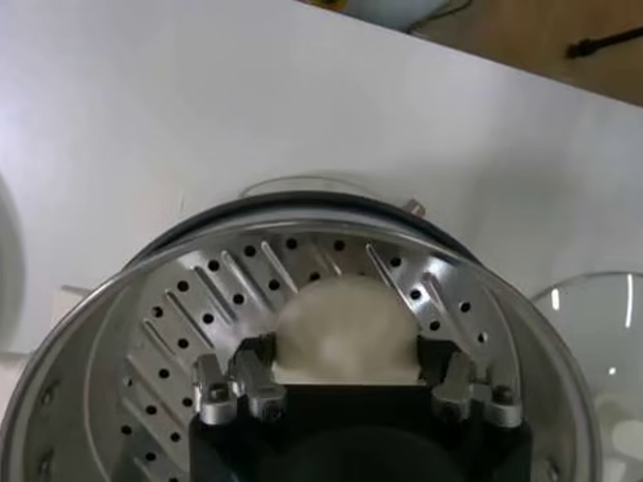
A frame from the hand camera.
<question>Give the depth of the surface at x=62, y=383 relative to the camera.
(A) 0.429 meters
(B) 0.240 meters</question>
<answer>B</answer>
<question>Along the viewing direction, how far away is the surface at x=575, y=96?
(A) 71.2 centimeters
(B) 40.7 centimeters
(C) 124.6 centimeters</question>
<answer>B</answer>
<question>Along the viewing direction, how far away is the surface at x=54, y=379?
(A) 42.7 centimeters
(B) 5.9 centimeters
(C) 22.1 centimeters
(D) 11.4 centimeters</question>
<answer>C</answer>
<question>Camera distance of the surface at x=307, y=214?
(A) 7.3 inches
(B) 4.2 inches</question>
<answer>A</answer>
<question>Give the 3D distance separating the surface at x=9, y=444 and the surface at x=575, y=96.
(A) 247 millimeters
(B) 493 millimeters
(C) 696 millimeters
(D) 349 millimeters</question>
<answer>B</answer>
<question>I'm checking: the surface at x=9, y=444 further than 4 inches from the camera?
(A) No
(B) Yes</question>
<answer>B</answer>
